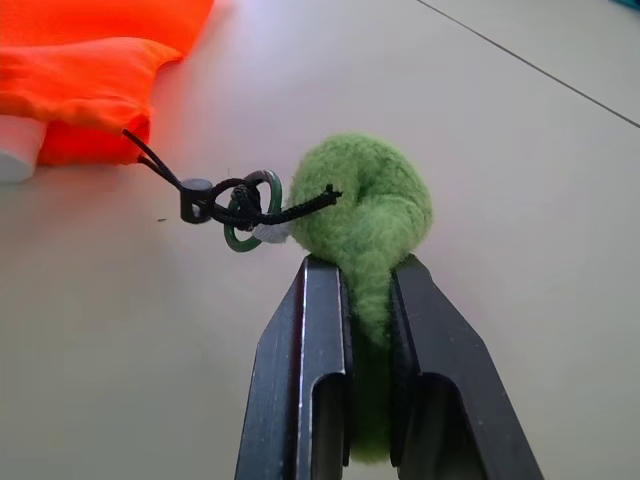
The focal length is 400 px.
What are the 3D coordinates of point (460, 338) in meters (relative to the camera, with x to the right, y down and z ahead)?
(0.023, 0.016, 0.063)

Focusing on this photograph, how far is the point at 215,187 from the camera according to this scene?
0.10 meters

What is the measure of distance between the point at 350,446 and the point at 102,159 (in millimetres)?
152

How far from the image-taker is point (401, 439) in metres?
0.06

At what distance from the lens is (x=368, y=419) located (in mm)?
68

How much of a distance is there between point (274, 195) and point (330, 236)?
0.02 meters

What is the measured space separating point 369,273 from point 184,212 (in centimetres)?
5.3

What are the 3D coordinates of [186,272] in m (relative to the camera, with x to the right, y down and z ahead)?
(-0.047, 0.012, 0.142)

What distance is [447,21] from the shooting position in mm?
257

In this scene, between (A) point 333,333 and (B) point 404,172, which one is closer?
(A) point 333,333

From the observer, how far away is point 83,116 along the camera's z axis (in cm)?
14.9

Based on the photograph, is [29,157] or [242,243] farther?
[29,157]

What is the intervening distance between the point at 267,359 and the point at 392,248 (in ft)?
0.11

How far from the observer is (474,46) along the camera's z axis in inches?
9.44

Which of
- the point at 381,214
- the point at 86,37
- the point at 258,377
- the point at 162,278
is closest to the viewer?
the point at 258,377

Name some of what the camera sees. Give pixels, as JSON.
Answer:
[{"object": "fuzzy lime-green ring", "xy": [375, 205]}, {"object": "thin black cord", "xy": [165, 171]}]

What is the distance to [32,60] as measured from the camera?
0.16 m

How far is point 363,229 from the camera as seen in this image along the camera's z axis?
8.1 cm
